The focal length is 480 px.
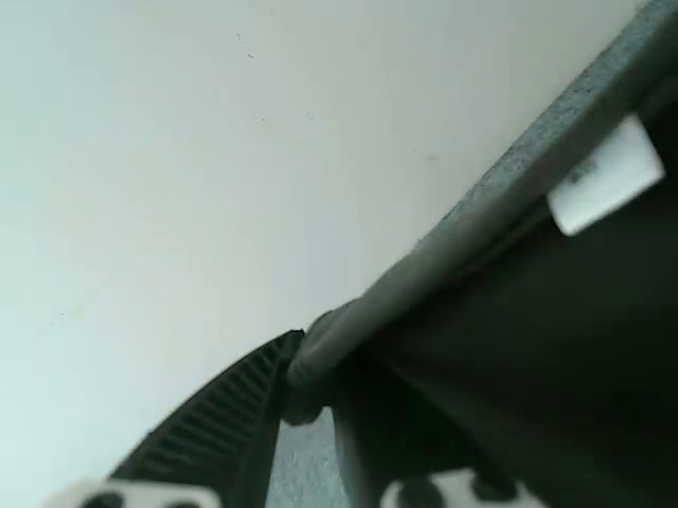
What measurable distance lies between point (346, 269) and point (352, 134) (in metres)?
0.11

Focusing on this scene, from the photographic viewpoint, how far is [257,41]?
311mm

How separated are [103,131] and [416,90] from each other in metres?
0.21

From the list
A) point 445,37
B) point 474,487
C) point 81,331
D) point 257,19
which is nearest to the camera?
point 474,487

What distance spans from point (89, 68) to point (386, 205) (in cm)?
22.0

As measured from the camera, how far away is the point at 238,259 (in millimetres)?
369

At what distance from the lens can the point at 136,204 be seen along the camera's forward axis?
0.33 metres

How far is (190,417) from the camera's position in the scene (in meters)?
0.09

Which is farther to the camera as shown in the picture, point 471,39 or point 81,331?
point 81,331

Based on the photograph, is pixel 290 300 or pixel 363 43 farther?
pixel 290 300

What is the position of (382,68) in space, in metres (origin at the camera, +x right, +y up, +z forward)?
(0.032, 0.130, 0.333)

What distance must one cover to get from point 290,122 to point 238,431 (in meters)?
0.27

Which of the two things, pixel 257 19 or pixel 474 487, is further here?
pixel 257 19

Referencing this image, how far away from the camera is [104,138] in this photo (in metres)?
0.31

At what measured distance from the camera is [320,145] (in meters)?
0.34

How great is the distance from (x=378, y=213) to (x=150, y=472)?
311 mm

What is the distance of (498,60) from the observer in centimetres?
34.5

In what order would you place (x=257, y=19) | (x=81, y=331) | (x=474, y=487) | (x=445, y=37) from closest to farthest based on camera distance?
(x=474, y=487), (x=257, y=19), (x=445, y=37), (x=81, y=331)

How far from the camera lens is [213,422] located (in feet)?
0.31

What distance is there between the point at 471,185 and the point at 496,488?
0.33 metres

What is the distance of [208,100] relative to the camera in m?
0.32

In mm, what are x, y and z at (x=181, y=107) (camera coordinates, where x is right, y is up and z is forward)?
(-102, 97, 315)

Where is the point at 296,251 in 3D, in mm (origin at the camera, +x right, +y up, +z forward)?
(-32, 3, 377)
